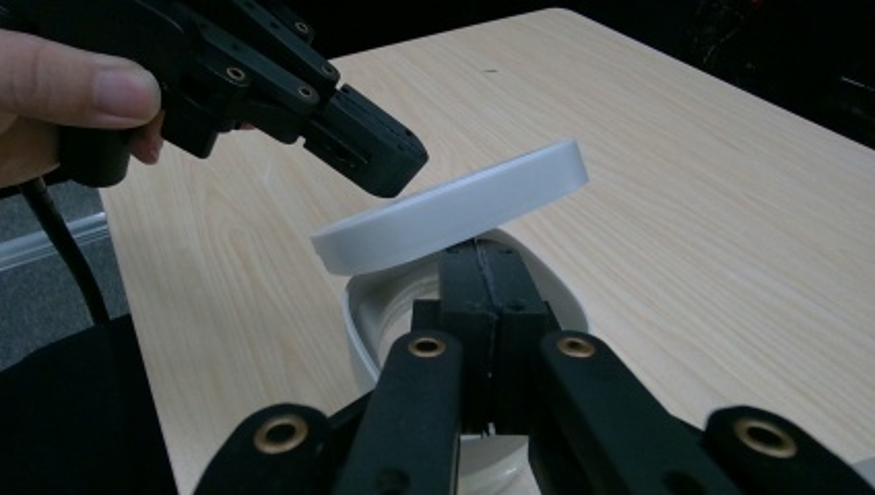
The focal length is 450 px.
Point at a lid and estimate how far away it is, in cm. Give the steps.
Position in the image: (455, 207)
Edge pixels: (441, 184), (462, 240)
Size in pixels = sqrt((462 - 441)**2 + (240 - 184)**2) = 60 px
Actual size ~ 1.3 cm
Distance = focal length * actual size / size in pixels = 450 * 1.3 / 60 = 9.8 cm
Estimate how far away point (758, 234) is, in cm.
33.0
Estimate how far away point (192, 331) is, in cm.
25.7
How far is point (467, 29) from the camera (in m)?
0.557
